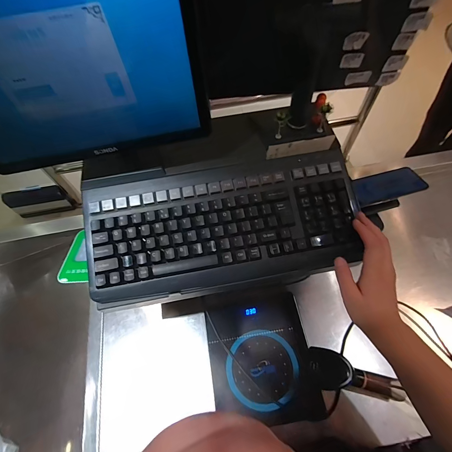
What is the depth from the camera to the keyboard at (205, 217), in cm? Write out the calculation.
Opposite edges: (86, 243), (357, 206)
Real size across the line of sight ~ 38.8 cm
Size in pixels = sqrt((357 - 86)**2 + (243 - 206)**2) = 274 px
Focal length ~ 270 px
Distance from the camera = focal length * real size / size in pixels = 270 * 38.8 / 274 = 38.2 cm
